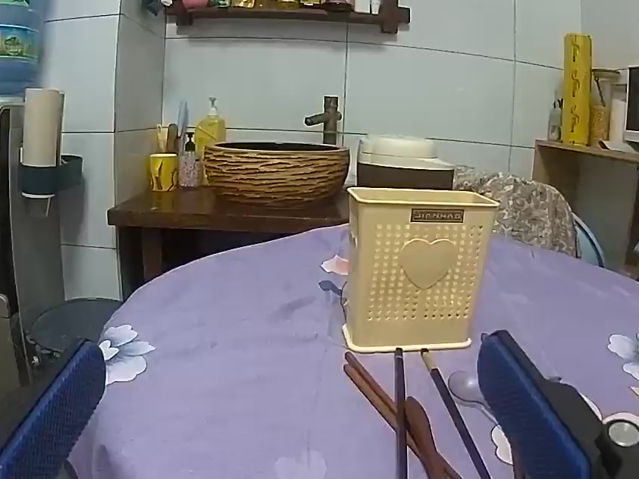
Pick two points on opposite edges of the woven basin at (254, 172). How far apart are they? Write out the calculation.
Actual size ≈ 14.5 cm
Edge pixels: (275, 204), (277, 143)
Apparent size = √((277 − 275)² + (204 − 143)²) = 61 px
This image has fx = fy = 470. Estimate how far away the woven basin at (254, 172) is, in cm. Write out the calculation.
Distance = focal length × actual size / apparent size = 470 × 14.5 / 61 = 111.7 cm
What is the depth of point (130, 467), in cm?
26.6
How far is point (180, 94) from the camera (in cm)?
147.1
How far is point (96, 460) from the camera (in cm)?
29.0
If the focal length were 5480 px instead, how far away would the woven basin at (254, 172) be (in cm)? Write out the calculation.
Distance = focal length × actual size / apparent size = 5480 × 14.5 / 61 = 1302.6 cm
